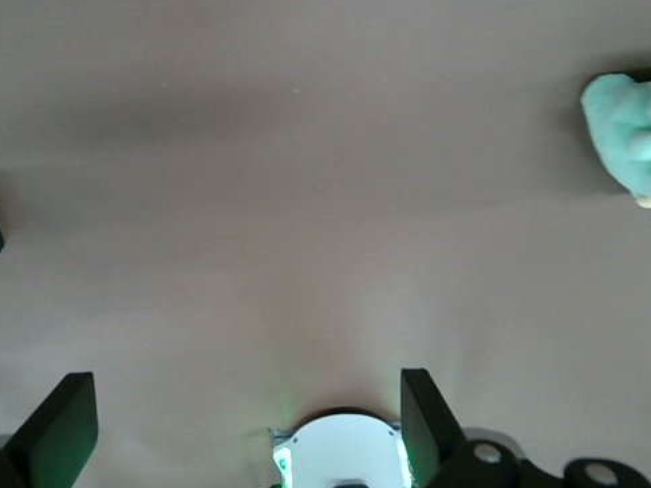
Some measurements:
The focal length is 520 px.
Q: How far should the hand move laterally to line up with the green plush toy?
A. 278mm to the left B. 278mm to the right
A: B.
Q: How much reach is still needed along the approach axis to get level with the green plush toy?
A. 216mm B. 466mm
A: A.
